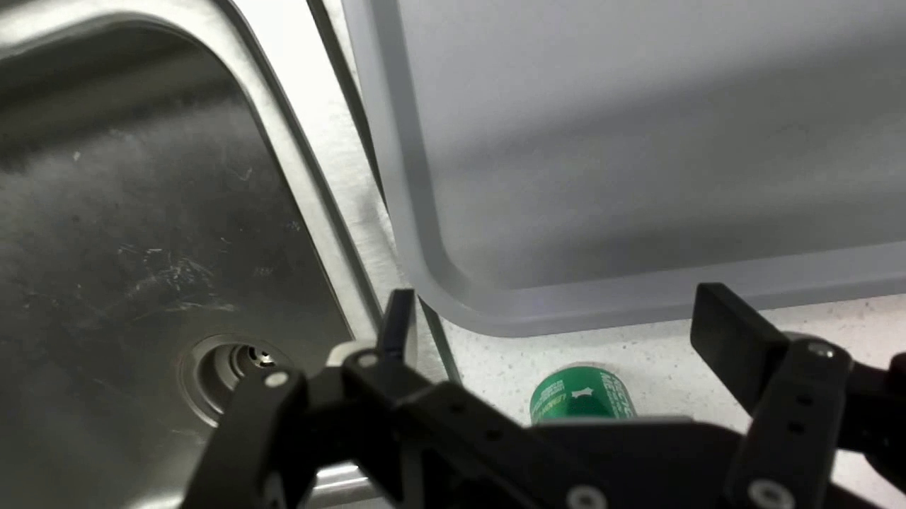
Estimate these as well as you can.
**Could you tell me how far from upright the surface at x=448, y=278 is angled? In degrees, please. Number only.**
35

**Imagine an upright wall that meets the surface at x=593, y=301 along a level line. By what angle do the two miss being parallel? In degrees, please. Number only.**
37

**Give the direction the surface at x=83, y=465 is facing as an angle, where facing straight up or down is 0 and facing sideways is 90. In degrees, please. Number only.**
9

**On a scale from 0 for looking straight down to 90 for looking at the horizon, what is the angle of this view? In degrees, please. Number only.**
25

